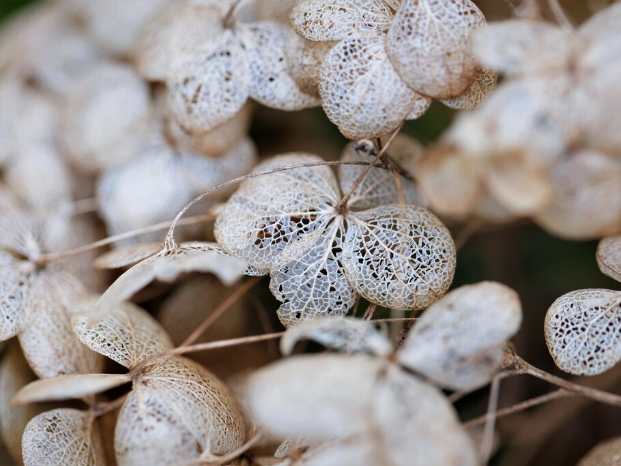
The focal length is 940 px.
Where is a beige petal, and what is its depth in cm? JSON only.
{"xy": [464, 336], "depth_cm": 12.1}
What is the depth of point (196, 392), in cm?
13.4
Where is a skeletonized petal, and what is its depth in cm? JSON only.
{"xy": [277, 209], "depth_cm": 13.8}
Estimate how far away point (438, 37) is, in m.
0.13
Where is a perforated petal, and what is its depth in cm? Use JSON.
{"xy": [170, 271], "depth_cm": 12.6}
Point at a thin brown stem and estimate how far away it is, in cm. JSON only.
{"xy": [239, 179], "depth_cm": 13.8}
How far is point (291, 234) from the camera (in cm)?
13.8
